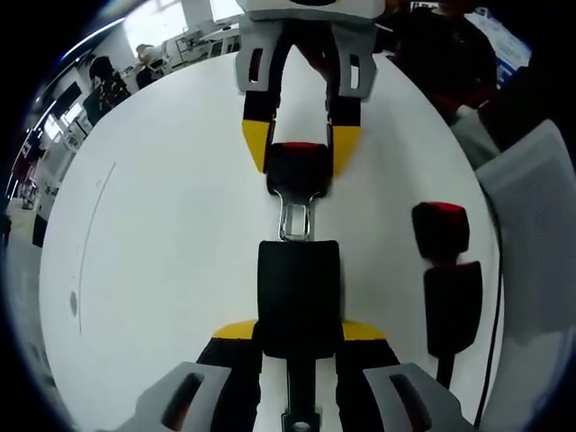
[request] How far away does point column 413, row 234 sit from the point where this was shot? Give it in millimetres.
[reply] About 143 mm.
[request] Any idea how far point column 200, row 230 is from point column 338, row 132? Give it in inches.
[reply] Straight line: 5.4 in.
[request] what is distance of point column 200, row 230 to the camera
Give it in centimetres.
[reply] It's about 14.9 cm away.
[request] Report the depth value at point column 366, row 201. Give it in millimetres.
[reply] Roughly 155 mm from the viewpoint.
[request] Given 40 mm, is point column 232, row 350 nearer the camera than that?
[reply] Nope.
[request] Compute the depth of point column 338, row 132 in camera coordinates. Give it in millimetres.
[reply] 123 mm or so.
